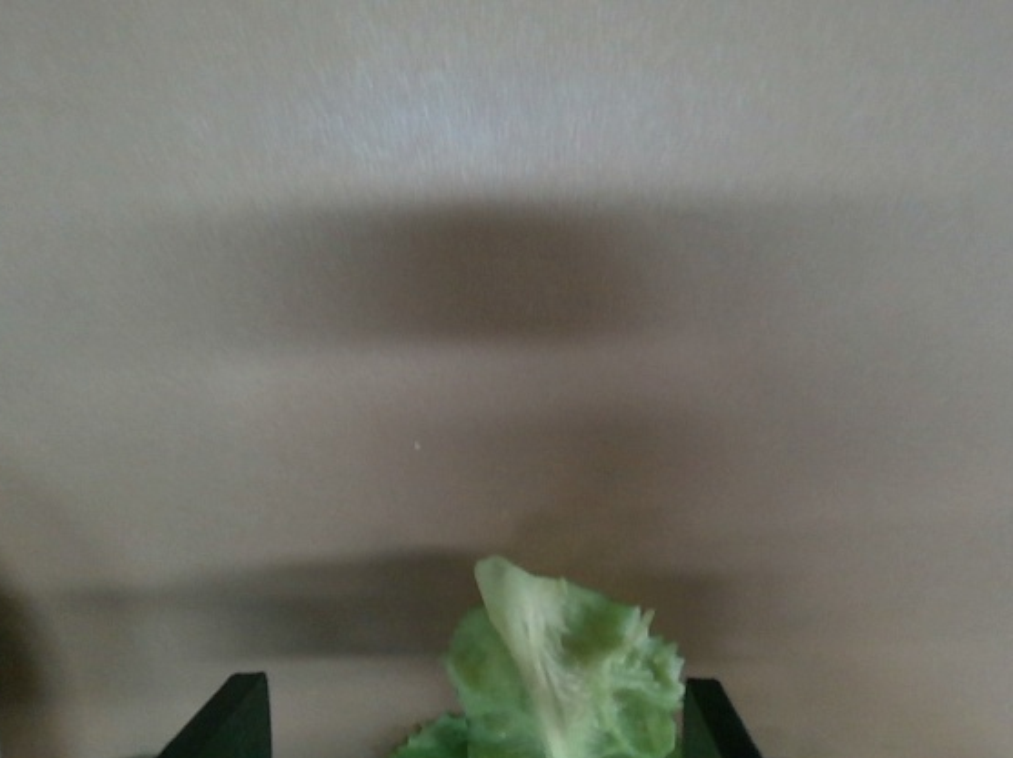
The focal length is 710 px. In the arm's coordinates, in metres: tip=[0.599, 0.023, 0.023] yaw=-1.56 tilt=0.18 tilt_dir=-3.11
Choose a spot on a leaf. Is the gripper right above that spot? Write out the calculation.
Leaf: pixel (551, 746)
Going straight down, the gripper lands at: (486, 655)
Gap right in the picture ≈ 0.016 m
Gap up in the picture ≈ -0.018 m
Picture right, in the arm's axes = (cos(yaw), sin(yaw)) = (cos(-1.56), sin(-1.56)) = (0.011, -1.000)
Picture up, in the arm's axes = (-sin(yaw), cos(yaw)) = (1.000, 0.011)
Move = gap right × picture right + gap up × picture up = 0.016 × (0.011, -1.000) + (-0.018) × (1.000, 0.011) = (-0.018, -0.016) m
New position = tip + move = (0.599, 0.023) + (-0.018, -0.016) = (0.581, 0.007) m
Length of the move = √((-0.018)² + (-0.016)²) = 0.024 m
Lined up (within 0.02 m)? 0.024 ≥ 0.02, so no
